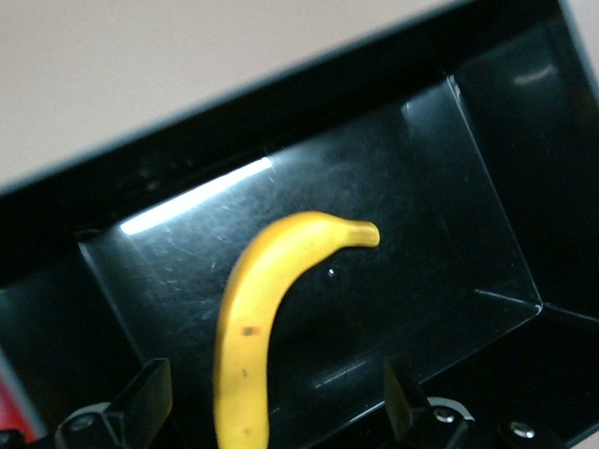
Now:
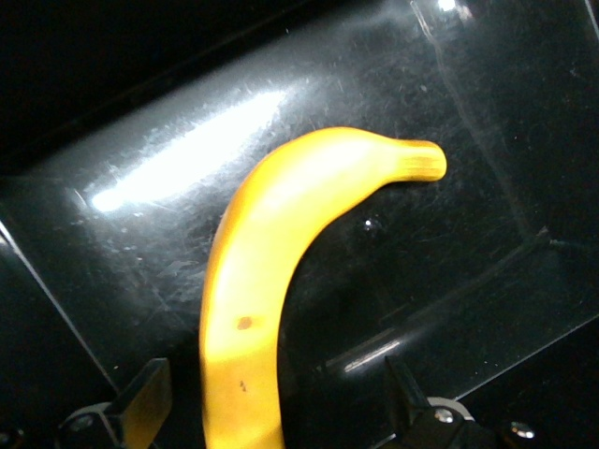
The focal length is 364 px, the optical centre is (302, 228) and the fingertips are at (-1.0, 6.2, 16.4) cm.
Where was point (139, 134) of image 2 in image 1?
[185, 208]
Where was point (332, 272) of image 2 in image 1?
[306, 304]
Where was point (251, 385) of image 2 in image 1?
[250, 374]
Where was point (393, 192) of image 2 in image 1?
[348, 252]
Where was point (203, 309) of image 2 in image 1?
[222, 322]
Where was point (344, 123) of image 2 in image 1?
[318, 206]
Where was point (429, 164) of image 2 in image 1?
[367, 236]
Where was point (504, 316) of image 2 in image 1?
[425, 341]
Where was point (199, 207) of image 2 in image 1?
[220, 256]
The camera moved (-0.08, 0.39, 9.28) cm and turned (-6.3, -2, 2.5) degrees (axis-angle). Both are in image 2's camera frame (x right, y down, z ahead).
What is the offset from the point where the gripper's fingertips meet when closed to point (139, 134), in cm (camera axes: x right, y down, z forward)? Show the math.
Same point in image 1: (185, 208)
Lens distortion: small
Corrected for the turn = (185, 208) rotated by (6.3, 2, -2.5) degrees = (196, 173)
Shift in x = 196 - 139 = 57 px
Pixels from centre = 196 - 302 = -106 px
Depth = (focal length × move right - pixels from centre × move ahead) / shift = (364 × (-0.08) - (-106) × 9.28) / 57 = (-29.12 - (-983.68)) / 57 = 954.56 / 57 = 16.7 cm
Right of the camera = (x - centre x) × depth / focal length = (139 - 302) × 16.7 / 364 = -7.5 cm
Down from the camera = (y - centre y) × depth / focal length = (134 - 228) × 16.7 / 364 = -4.3 cm
Offset = (right, down, depth) - fingertips = (-7.5, -4.3, 16.7) - (-1.0, 6.2, 16.4) = (-6.5, -10.5, 0.3) cm
Between the fingers? no
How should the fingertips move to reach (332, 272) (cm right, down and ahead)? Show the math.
Same point in image 1: (306, 304)
Lens distortion: small
Corrected for the turn = (306, 304) rotated by (6.3, 2, -2.5) degrees = (321, 263)
Shift in x = 321 - 332 = -11 px
Pixels from centre = 321 - 302 = 19 px
Depth = (focal length × move right - pixels from centre × move ahead) / shift = (364 × (-0.08) - 19 × 9.28) / (-11) = (-29.12 - 176.32) / (-11) = -205.44 / (-11) = 18.7 cm
Right of the camera = (x - centre x) × depth / focal length = (332 - 302) × 18.7 / 364 = 1.5 cm
Down from the camera = (y - centre y) × depth / focal length = (272 - 228) × 18.7 / 364 = 2.3 cm
Offset = (right, down, depth) - fingertips = (1.5, 2.3, 18.7) - (-1.0, 6.2, 16.4) = (2.5, -3.9, 2.3) cm
Between the fingers? no
